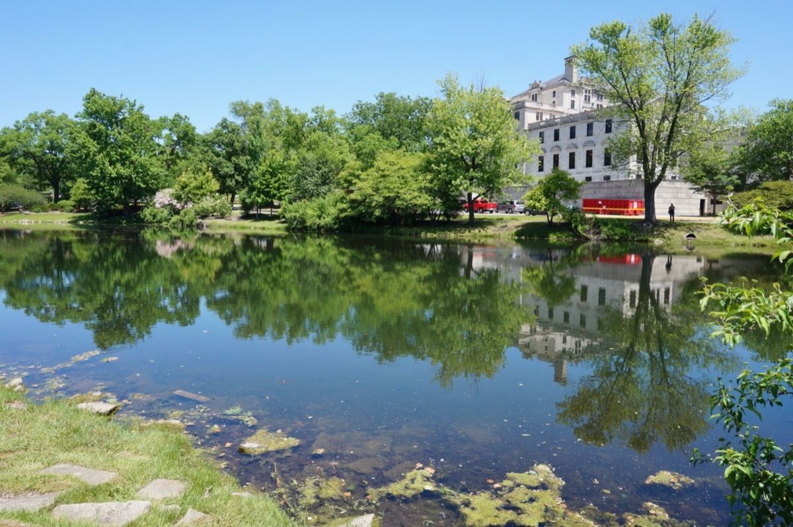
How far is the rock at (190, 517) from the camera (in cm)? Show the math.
Edge pixels: (176, 526), (208, 515)
Real size ≈ 33.3 cm
Size in pixels = sqrt((208 - 176)^2 + (526 - 515)^2) = 34 px
Focal length ≈ 560 px
Distance from the camera = focal length * real size / size in pixels = 560 * 33.3 / 34 = 548.5 cm
